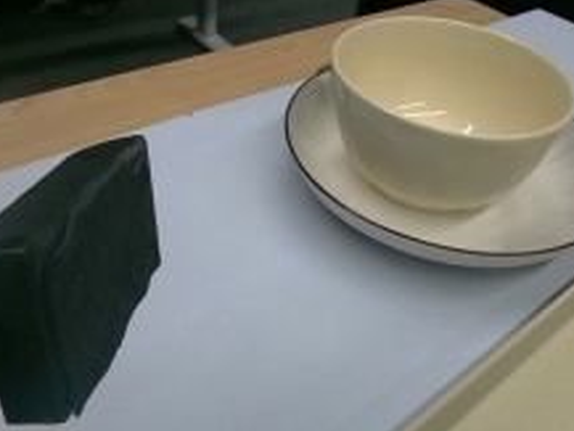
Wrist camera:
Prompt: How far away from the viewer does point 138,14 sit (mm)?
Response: It's 2062mm away.

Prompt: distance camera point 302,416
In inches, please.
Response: Estimated at 8.5in.

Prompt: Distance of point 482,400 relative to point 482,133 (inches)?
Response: My estimate is 6.5in.

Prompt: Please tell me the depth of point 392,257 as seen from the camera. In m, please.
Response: Looks like 0.281m.

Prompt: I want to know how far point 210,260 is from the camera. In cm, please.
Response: I'd estimate 27.1cm.

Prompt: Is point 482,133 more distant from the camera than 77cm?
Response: No.

